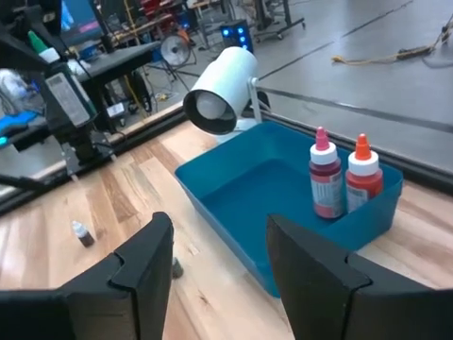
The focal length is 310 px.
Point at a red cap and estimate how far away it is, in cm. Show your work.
Position in the image: (362, 146)
Endpoints: (361, 134), (364, 160)
Size in pixels = sqrt((364 - 361)^2 + (160 - 134)^2) = 26 px
Real size ≈ 2.6 cm
Depth = focal length * real size / size in pixels = 310 * 2.6 / 26 = 31.0 cm
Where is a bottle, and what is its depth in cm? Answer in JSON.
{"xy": [325, 163], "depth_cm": 34.7}
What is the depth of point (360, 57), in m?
3.267
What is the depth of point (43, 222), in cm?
63.8
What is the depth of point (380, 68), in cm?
291.2
